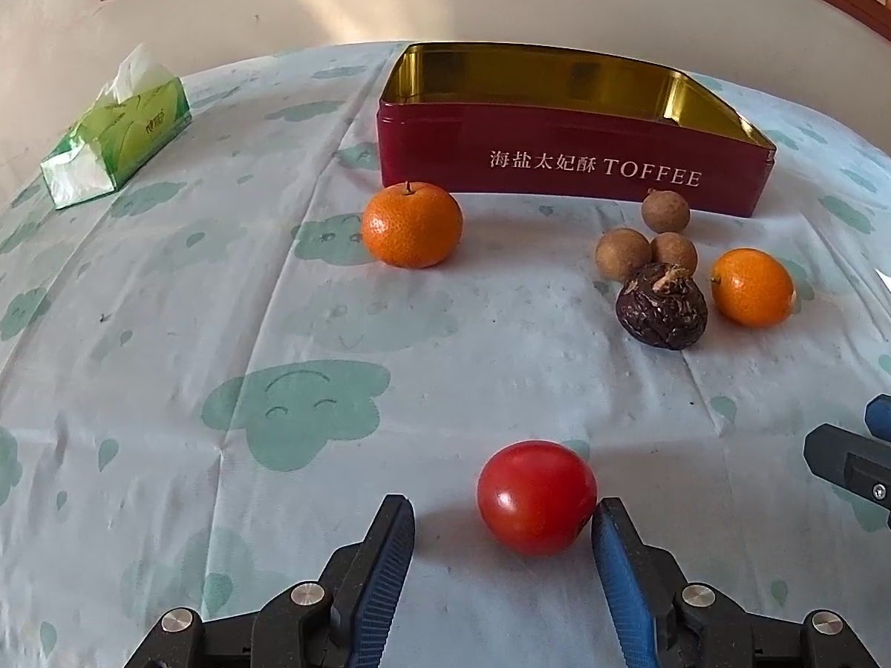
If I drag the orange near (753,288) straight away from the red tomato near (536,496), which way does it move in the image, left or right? Right.
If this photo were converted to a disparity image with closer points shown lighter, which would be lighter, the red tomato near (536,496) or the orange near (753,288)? The red tomato.
